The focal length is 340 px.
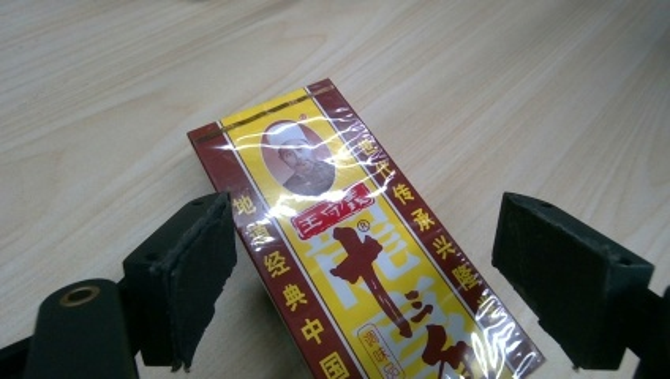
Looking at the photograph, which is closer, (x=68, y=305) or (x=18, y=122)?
(x=68, y=305)

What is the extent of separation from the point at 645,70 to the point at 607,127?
0.059 m

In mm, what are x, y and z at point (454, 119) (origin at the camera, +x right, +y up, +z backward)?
(58, 34, -166)

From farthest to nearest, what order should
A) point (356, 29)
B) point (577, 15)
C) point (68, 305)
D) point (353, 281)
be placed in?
1. point (577, 15)
2. point (356, 29)
3. point (353, 281)
4. point (68, 305)

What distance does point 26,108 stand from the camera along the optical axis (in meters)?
0.145

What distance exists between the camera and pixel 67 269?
4.64 inches

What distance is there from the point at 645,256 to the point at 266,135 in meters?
0.162

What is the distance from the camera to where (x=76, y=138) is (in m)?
0.141

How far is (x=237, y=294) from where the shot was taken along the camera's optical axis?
0.393 feet

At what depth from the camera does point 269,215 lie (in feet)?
0.356

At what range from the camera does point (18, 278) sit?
11.5 cm

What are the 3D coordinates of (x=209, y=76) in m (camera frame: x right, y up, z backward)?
(-0.060, 0.054, -0.163)

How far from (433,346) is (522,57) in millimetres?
171

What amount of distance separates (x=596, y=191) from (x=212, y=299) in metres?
0.168

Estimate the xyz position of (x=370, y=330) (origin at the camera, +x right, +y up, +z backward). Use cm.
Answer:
(1.0, -3.9, -9.6)

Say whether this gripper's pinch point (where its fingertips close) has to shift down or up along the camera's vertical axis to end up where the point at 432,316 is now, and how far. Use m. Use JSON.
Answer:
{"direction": "down", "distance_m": 0.029}

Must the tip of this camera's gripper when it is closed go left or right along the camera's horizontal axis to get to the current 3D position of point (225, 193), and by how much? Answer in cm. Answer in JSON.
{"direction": "left", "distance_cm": 4.3}

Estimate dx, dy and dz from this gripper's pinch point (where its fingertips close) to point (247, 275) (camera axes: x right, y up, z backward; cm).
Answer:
(-4.1, -2.3, -1.0)

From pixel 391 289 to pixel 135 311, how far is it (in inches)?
2.61

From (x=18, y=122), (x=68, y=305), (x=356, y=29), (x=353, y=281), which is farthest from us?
(x=356, y=29)

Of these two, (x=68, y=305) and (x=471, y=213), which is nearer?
(x=68, y=305)

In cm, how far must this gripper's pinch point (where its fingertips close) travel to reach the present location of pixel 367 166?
1.7

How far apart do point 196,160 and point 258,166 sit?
4.1cm

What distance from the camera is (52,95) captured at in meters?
0.149

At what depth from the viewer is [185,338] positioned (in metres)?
0.066

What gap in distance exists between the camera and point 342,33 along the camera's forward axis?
0.186 meters

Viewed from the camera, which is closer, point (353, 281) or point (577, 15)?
point (353, 281)
